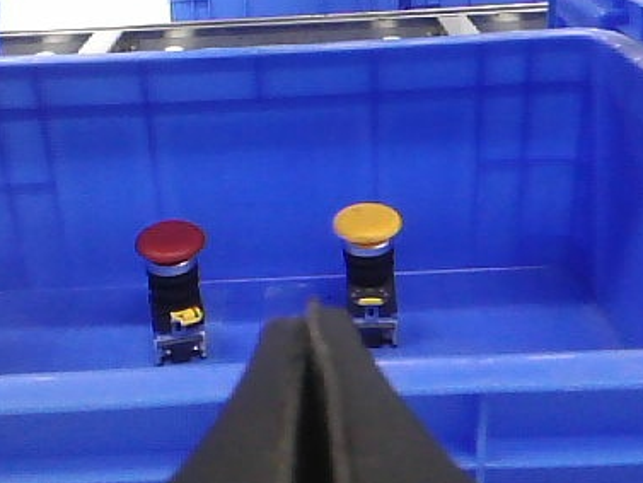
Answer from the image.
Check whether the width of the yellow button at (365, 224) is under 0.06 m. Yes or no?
yes
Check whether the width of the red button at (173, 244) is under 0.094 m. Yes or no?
yes
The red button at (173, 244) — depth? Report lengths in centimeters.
46.2
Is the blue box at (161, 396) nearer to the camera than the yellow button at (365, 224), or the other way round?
blue box
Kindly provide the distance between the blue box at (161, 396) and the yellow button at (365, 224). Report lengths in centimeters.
26.8
